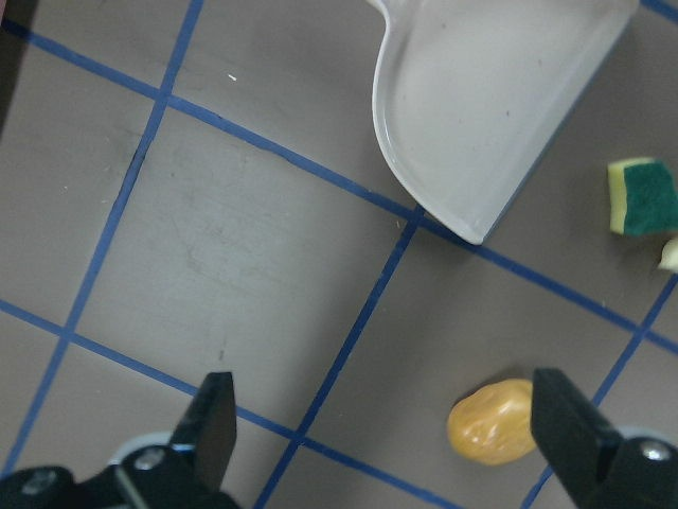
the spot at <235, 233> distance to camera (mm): 439
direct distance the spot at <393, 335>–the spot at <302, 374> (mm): 94
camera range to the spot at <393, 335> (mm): 459
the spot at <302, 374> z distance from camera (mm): 467
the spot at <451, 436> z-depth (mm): 447
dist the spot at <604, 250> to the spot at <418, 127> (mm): 200
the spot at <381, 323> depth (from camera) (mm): 456
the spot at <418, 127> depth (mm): 418
